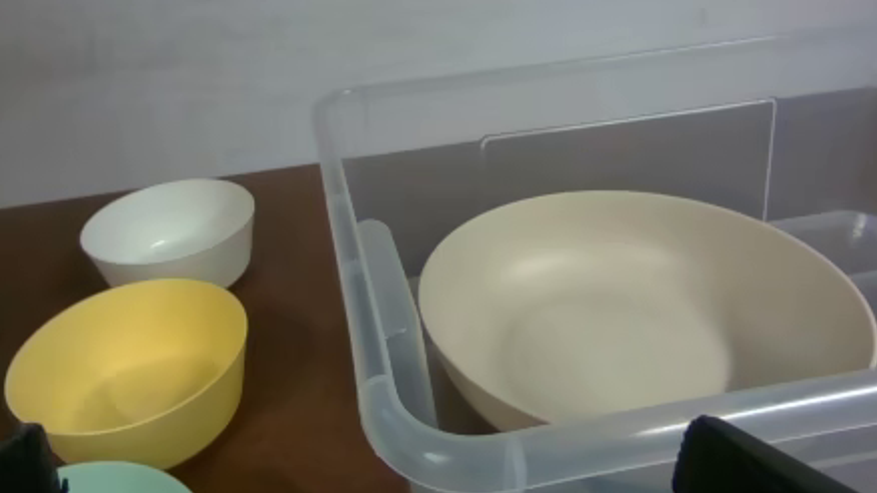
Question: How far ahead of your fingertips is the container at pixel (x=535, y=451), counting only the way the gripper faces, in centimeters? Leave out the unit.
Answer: 4.7

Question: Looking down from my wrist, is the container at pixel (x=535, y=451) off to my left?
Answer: no

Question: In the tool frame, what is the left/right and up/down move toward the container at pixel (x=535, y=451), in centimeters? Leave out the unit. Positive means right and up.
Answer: 4.0, -4.6

